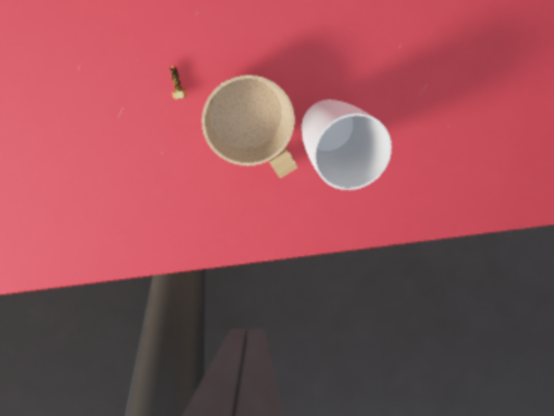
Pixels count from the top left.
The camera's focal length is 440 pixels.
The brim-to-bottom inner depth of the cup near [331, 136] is 67 millimeters.
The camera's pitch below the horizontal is 62°.
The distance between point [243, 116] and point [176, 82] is 56 millimeters.
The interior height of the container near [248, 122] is 23 millimeters.
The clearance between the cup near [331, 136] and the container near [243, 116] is 9 millimeters.
